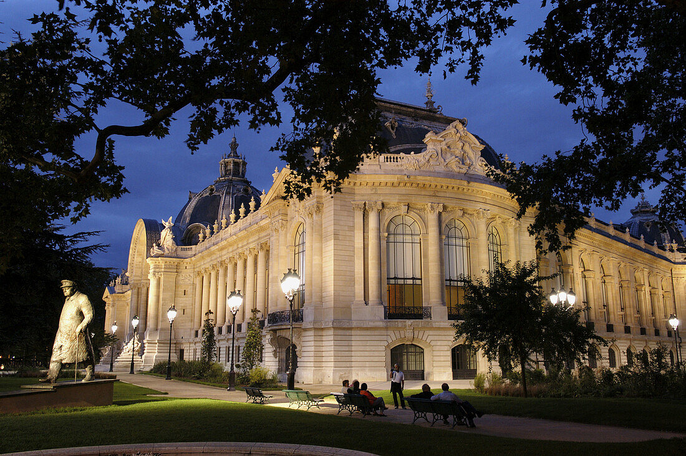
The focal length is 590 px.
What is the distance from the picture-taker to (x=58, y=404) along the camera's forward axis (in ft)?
57.0

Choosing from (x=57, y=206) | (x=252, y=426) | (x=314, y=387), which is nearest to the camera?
(x=57, y=206)

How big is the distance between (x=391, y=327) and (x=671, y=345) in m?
48.0

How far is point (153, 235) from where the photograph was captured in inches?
3140

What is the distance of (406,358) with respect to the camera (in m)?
35.8

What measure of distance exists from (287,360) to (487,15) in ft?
104

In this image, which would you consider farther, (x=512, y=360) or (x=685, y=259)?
(x=685, y=259)

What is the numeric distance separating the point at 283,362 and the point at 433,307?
11.4 meters

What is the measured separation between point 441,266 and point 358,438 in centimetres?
2600

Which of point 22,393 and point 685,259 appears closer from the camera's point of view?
point 22,393

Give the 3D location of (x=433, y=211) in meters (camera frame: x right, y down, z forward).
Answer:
(5.73, -1.07, 37.78)

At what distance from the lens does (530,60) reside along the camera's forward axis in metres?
13.7

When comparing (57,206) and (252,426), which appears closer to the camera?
(57,206)

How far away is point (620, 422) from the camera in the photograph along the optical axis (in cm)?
1559

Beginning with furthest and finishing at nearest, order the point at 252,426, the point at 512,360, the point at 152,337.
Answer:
1. the point at 152,337
2. the point at 512,360
3. the point at 252,426

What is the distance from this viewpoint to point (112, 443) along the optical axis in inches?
455

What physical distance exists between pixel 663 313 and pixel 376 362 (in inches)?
2021

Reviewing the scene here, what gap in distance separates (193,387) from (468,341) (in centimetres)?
1676

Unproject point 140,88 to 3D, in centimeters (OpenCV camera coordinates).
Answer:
(-397, -274, 1168)

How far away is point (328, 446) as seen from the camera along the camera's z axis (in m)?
11.0

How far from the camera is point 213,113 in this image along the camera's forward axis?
13.0 m

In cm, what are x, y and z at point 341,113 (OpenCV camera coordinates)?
(-4, -266, 1379)

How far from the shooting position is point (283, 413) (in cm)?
1714
